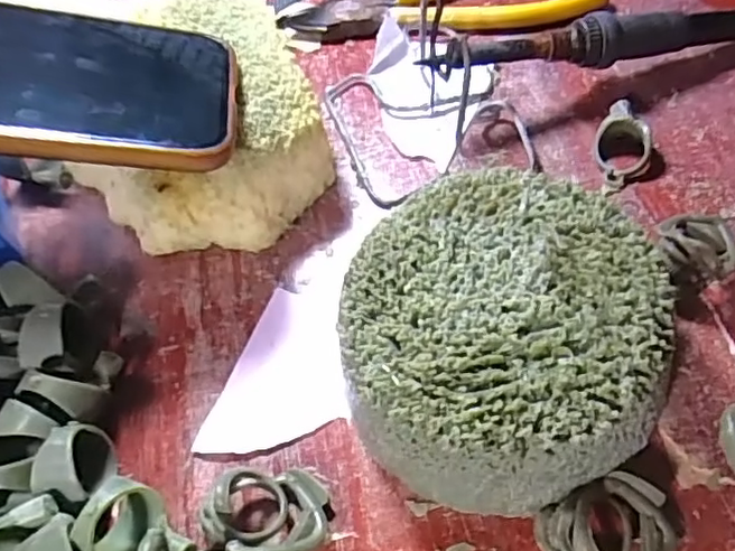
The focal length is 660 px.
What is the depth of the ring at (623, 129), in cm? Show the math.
Endpoints: (619, 99), (619, 191)
Real span ≈ 3.9 cm
Apparent span = 191 − 99 = 92 px
Depth = focal length × real span / apparent span = 660 × 3.9 / 92 = 28.0 cm
